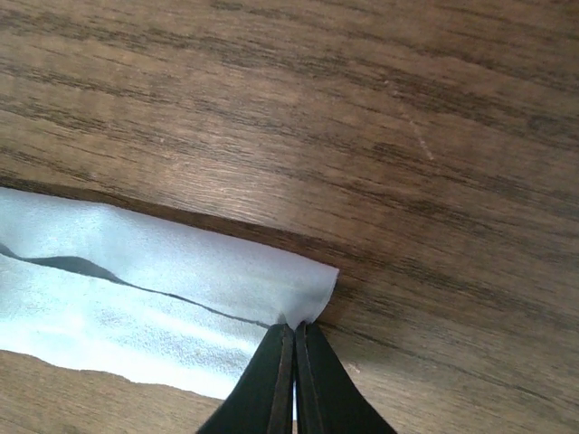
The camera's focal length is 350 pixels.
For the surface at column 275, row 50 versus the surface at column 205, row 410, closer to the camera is the surface at column 275, row 50.
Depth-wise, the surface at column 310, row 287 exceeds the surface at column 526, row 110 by 2.2 cm.
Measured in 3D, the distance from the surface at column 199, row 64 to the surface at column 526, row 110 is 6.6 cm.
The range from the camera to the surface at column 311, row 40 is 7.0 cm.
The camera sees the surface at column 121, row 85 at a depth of 8.2 cm.
